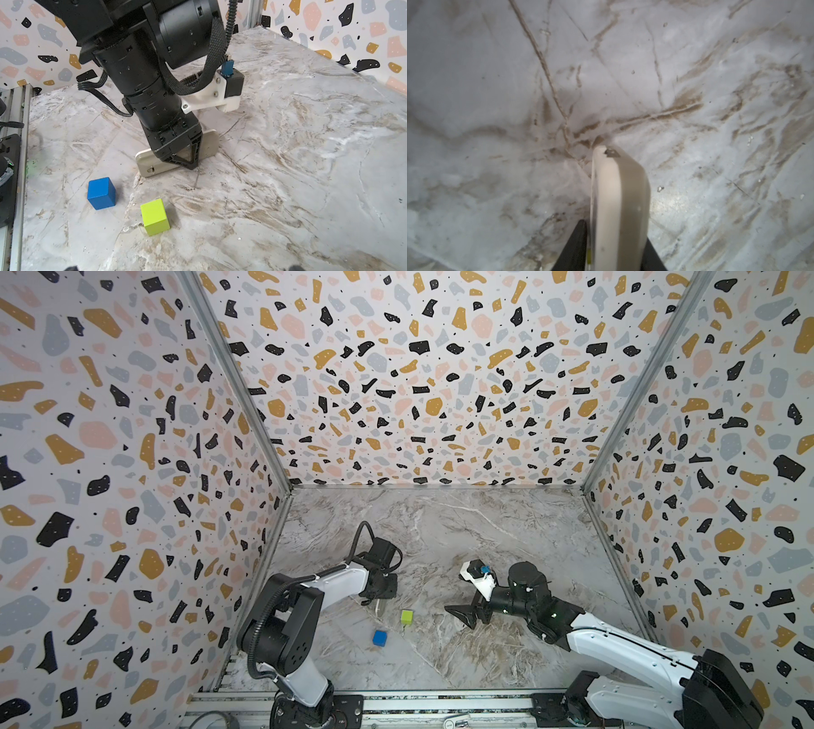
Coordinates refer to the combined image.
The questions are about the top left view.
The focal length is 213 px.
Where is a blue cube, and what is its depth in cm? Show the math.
Position in the image: (101, 193)
Opposite edges: (98, 179), (104, 208)
Apparent span = √((104 − 98)² + (208 − 179)²) = 30 px
Actual span ≈ 4.1 cm
Depth = focal length × actual span / apparent span = 213 × 4.1 / 30 = 29.1 cm
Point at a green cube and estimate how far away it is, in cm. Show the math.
Position in the image: (155, 216)
Opposite edges: (143, 220), (165, 214)
Apparent span = √((165 − 143)² + (220 − 214)²) = 23 px
Actual span ≈ 3.0 cm
Depth = focal length × actual span / apparent span = 213 × 3.0 / 23 = 27.8 cm
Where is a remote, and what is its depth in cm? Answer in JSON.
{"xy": [147, 166], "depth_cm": 33.2}
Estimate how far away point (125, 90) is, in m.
0.227
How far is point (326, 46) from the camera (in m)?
0.563
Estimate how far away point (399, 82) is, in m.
0.453
